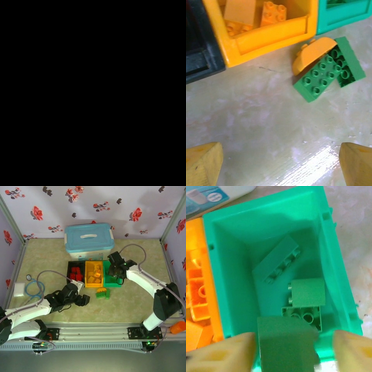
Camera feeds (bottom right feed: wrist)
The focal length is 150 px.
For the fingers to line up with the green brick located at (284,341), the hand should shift 0.6 centimetres left.
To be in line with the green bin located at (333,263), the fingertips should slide 3.4 centimetres right.
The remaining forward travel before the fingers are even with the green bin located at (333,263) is 5.5 centimetres.
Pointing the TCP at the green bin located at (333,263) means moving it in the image up.
